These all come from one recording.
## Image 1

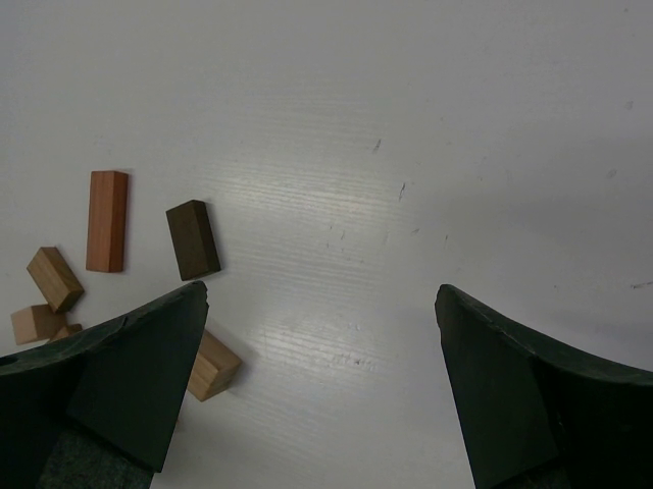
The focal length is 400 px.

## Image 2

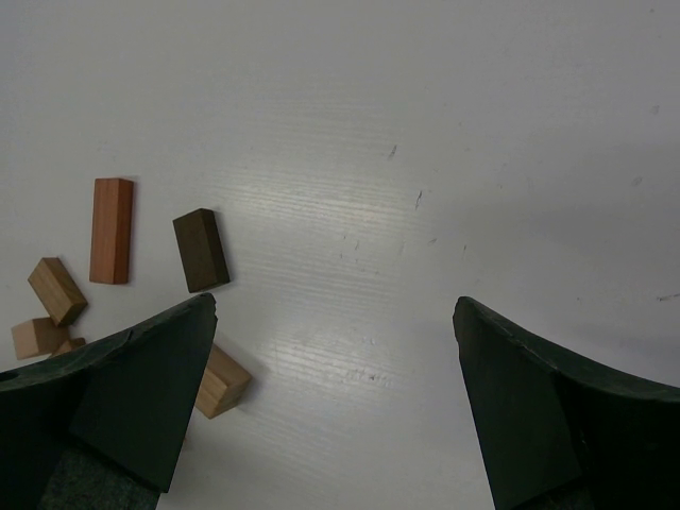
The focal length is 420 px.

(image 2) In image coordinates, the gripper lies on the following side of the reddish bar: right.
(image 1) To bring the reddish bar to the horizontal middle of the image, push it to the right.
